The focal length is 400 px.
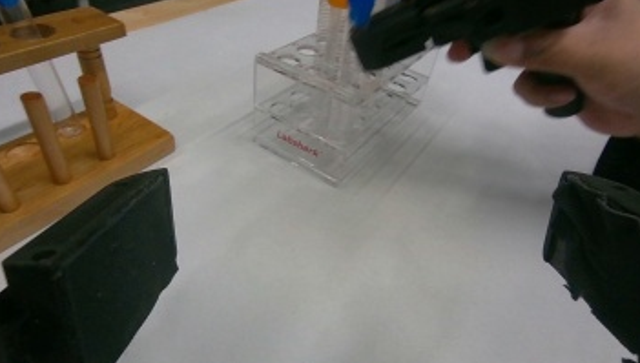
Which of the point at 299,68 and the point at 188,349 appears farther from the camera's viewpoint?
the point at 299,68

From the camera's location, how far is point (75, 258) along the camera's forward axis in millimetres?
61

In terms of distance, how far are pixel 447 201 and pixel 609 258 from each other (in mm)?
219

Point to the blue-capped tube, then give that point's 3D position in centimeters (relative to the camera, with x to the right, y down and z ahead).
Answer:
(361, 2), at (2.3, -9.9, 21.7)

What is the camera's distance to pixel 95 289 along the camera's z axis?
2.58 inches

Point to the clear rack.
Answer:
(338,124)

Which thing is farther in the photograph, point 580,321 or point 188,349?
point 580,321

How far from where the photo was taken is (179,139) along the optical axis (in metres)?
0.30

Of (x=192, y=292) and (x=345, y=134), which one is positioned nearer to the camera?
(x=192, y=292)

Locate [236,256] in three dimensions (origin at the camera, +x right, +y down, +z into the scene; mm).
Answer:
(-49, 43, 232)

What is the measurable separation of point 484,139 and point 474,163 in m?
0.04

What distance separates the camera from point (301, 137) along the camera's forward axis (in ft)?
0.93

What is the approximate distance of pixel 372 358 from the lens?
197 millimetres

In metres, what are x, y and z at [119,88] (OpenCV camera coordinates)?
(-0.174, -0.081, 0.342)

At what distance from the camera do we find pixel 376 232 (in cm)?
25.8

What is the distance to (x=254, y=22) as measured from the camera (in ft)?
1.58

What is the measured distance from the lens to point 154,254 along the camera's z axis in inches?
3.22

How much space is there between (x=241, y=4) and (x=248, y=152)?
0.31 metres

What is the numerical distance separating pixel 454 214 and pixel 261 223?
135mm
